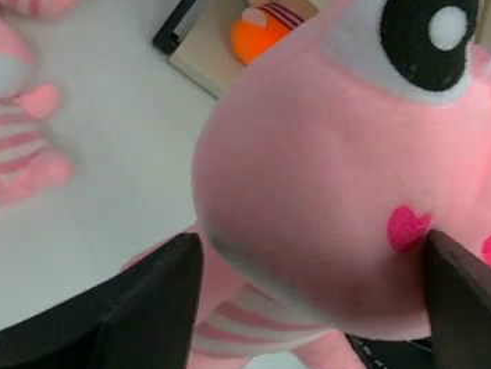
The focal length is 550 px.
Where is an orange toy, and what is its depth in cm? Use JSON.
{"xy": [264, 22], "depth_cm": 59.2}
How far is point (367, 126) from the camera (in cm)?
12.5
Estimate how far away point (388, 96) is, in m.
0.124
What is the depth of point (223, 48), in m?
0.634
